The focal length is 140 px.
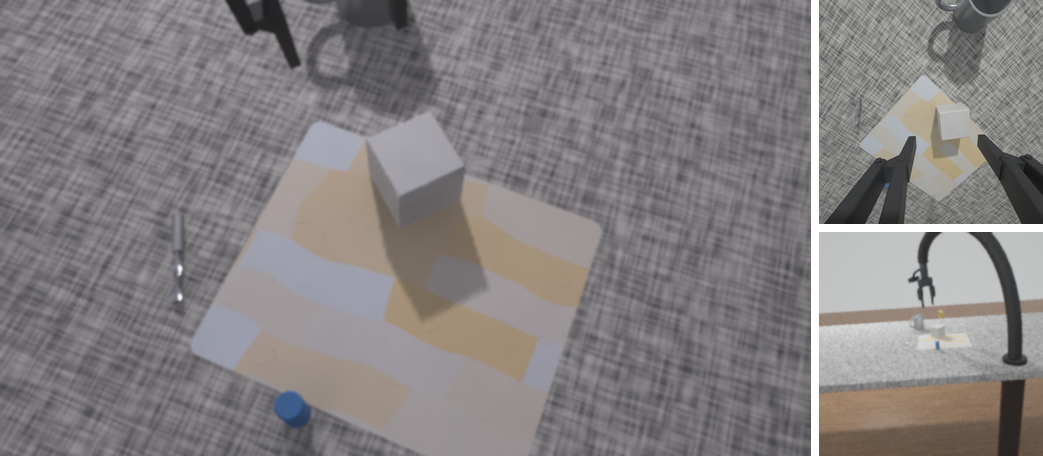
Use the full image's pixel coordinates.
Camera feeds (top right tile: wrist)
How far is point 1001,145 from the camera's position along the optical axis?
0.33 m

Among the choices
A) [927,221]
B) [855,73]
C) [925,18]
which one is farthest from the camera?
[927,221]

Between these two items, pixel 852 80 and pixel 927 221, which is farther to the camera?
pixel 927 221

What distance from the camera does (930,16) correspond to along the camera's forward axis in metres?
0.25

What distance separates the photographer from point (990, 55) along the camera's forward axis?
272mm

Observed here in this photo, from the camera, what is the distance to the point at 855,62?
26.4cm

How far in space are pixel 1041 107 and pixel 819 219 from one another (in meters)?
0.62

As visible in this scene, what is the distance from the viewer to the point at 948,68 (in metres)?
0.28

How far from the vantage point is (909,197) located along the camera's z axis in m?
0.36

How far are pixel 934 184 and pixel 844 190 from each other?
0.729 feet

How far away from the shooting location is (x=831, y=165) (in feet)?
1.06

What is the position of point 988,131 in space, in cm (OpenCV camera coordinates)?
(13.5, 4.6, 32.0)

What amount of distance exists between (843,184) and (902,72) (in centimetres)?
30.7

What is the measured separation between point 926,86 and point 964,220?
1.319 feet

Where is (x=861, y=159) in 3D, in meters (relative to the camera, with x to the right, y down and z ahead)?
(-0.162, 0.109, 0.323)

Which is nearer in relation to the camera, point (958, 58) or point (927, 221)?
point (958, 58)

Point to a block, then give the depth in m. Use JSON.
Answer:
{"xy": [953, 121], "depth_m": 0.248}

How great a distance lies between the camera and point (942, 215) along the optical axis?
38.6cm
